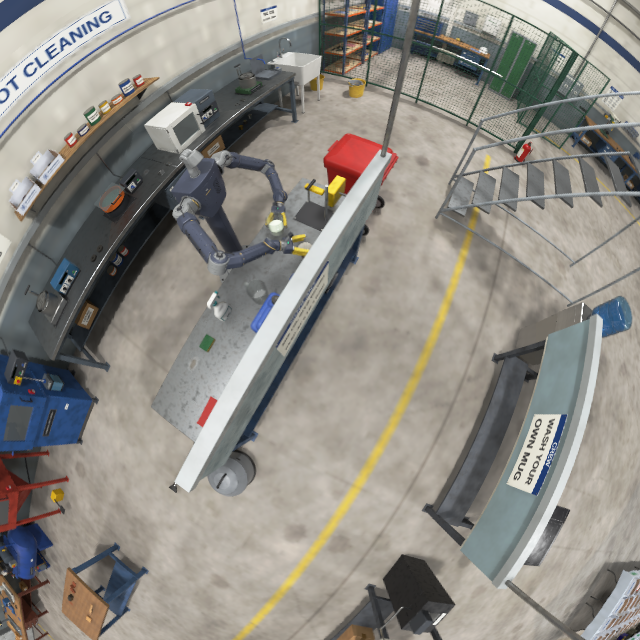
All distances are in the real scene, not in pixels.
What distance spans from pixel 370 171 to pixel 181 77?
8.385 feet

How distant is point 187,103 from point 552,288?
15.173 ft

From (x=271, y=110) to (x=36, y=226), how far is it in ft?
11.021

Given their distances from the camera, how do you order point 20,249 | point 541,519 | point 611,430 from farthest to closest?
point 611,430 > point 20,249 > point 541,519

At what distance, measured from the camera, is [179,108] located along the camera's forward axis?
184.3cm

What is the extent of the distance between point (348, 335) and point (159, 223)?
7.967 feet

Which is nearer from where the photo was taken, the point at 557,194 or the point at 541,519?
the point at 541,519

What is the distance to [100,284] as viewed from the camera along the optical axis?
2.433 m

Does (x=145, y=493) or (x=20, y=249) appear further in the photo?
(x=145, y=493)

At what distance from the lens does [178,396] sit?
152.2 centimetres

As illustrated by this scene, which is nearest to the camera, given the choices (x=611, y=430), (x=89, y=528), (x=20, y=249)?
(x=20, y=249)

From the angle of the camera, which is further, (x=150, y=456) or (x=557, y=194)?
(x=150, y=456)

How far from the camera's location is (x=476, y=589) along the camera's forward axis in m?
1.680

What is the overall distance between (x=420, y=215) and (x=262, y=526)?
3.643 m

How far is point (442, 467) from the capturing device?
2.155 meters

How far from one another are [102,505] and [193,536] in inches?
49.49

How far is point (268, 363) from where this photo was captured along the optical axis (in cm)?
125.7

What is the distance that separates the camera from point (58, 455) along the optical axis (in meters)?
2.075

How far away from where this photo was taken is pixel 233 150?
320.1 centimetres

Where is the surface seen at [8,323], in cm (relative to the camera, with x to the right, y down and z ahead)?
(-300.6, 3.4, 141.7)

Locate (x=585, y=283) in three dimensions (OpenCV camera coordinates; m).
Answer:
(3.886, -0.534, 2.675)

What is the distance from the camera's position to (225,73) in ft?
7.687

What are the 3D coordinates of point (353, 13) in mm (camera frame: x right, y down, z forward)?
(577, -5283, 2582)
